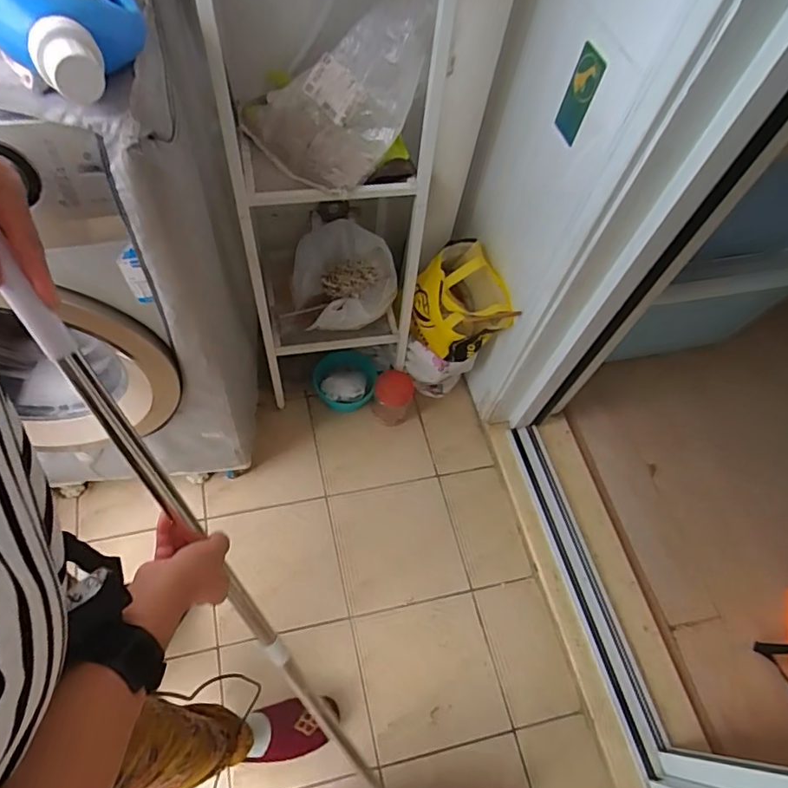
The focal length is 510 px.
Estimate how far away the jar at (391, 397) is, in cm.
134.9
